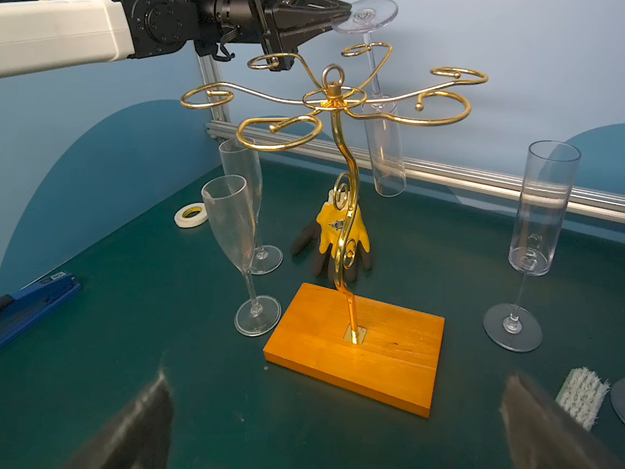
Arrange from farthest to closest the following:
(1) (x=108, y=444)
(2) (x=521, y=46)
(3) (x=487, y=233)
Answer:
(3) (x=487, y=233), (2) (x=521, y=46), (1) (x=108, y=444)

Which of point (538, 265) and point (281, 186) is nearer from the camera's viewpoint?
point (538, 265)

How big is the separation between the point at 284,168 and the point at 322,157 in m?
0.15

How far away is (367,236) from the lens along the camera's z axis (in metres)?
0.67

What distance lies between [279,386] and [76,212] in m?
0.59

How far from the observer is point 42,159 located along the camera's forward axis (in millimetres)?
708

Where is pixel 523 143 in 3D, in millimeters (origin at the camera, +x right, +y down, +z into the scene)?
(367, -149, 593)

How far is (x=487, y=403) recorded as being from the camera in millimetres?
421

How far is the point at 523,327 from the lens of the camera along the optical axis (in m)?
0.48

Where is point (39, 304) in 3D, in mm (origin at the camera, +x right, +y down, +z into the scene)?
(-437, 101, 623)

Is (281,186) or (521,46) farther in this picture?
(281,186)

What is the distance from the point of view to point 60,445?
1.522 ft

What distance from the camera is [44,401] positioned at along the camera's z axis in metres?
0.51

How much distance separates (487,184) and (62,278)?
29.46 inches

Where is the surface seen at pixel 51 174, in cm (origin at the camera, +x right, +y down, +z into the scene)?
(-51.1, -11.4, 72.8)

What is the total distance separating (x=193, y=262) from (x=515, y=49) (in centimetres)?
64.1

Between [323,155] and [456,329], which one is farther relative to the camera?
[323,155]

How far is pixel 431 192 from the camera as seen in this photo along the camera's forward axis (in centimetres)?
72.3

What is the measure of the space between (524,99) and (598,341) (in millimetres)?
347

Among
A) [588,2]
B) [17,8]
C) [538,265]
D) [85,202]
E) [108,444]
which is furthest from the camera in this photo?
[85,202]

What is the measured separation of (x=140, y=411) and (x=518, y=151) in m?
0.68

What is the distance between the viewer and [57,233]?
77.0 cm

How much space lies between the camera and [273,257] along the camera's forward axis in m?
0.66
